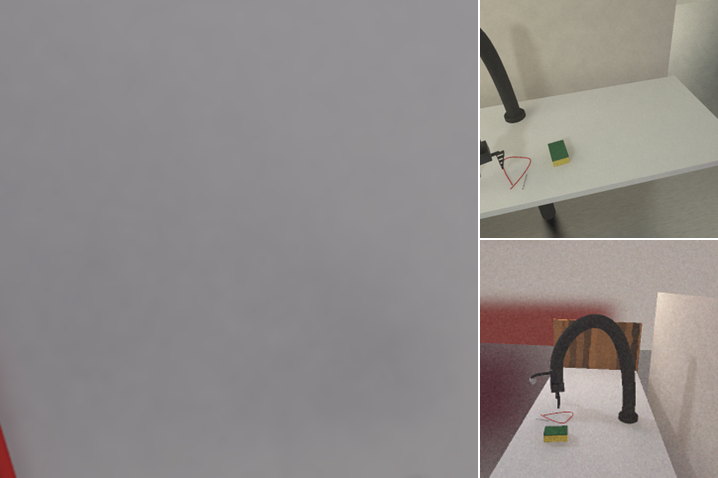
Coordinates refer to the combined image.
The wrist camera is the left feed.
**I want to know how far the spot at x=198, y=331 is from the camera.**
15.3 cm.

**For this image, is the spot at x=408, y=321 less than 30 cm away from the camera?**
Yes.

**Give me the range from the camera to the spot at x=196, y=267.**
14.7 cm.

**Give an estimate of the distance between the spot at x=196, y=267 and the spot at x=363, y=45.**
5.2 cm.

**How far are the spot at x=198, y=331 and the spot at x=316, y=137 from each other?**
4.7 cm.

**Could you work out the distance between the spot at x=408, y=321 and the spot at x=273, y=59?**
5.8 cm.

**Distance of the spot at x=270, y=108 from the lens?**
13.3 cm.

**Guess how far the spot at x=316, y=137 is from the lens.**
13.4 cm.

